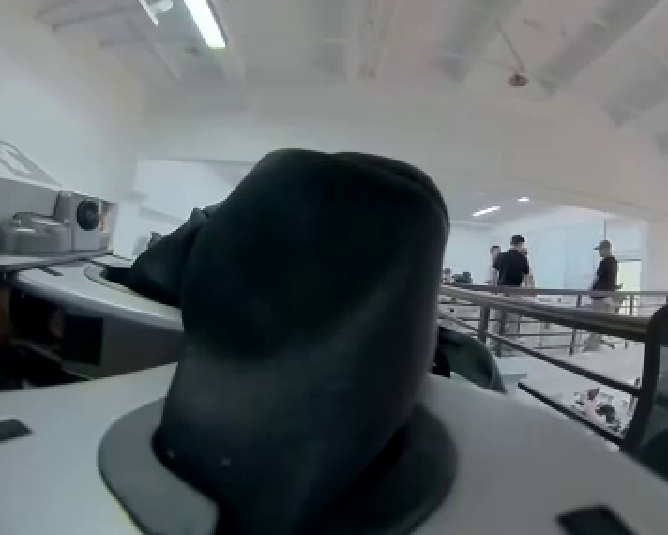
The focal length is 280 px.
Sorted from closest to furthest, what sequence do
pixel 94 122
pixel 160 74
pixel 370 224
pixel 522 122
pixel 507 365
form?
pixel 370 224
pixel 507 365
pixel 94 122
pixel 160 74
pixel 522 122

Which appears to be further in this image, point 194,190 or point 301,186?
point 194,190

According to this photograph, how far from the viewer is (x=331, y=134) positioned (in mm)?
3090

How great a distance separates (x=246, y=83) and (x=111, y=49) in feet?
5.497

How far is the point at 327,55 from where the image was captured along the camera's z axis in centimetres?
265.5

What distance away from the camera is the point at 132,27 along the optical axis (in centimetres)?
169.6

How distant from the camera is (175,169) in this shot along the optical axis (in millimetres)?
3393

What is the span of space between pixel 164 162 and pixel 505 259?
4.748 m

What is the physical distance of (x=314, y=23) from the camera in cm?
214.8

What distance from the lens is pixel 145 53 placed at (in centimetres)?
213.0

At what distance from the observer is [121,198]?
2.842m

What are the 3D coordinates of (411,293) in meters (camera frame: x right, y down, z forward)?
(0.021, 0.007, 0.078)

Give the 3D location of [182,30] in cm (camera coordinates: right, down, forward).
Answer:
(-142.1, -224.5, 187.9)

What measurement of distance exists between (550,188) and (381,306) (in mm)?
4517

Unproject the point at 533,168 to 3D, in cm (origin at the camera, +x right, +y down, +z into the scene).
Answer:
(270.7, -119.2, 330.5)

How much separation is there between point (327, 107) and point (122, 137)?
2.558m

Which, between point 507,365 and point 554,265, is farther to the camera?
point 554,265

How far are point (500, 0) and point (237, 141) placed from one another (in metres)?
3.184

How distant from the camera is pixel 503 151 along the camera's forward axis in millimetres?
3246

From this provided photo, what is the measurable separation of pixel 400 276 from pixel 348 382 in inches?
1.18

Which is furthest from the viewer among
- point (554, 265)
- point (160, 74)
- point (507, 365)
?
point (554, 265)

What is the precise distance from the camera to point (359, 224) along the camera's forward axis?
0.076 m

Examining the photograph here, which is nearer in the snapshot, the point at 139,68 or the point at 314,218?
the point at 314,218
